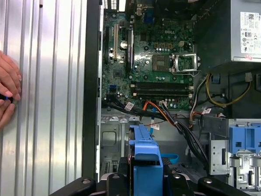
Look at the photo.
The separate blue bracket at (250, 137) has a depth from the camera of 12 inches.
Looking through the camera, point (183, 151) is about 18 inches away.
The Euclidean distance from the separate blue bracket at (250, 137) to point (123, 69) measures 12 inches.
